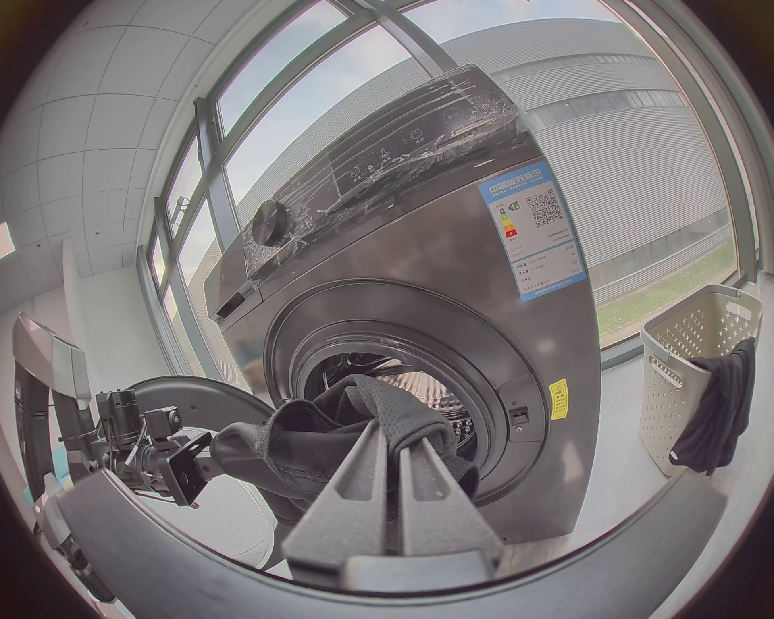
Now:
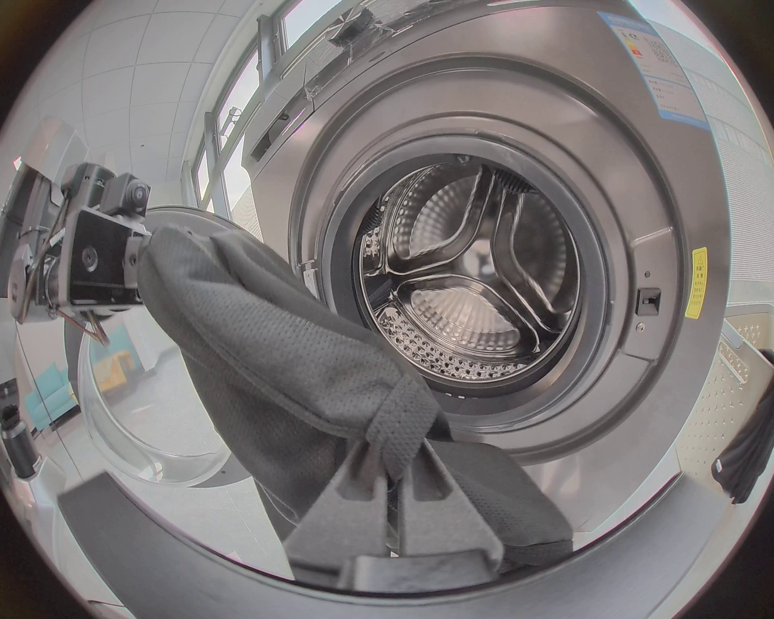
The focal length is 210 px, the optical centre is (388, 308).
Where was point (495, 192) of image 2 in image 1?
hidden
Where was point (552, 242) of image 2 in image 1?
hidden
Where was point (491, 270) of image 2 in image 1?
hidden
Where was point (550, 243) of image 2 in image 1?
hidden
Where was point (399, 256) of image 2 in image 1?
[356, 352]
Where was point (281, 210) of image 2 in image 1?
[255, 363]
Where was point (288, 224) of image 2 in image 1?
[263, 374]
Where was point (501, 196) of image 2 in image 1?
hidden
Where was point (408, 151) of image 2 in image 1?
[338, 348]
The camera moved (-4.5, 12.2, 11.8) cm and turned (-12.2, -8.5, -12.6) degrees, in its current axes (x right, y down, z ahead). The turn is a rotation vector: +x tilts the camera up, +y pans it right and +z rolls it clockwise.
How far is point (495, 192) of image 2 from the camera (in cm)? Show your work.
Same point in image 1: hidden, so can't triangulate
Estimated depth ≈ 36.2 cm
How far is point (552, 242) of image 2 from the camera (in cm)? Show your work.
Same point in image 1: hidden, so can't triangulate
Estimated depth ≈ 34.7 cm
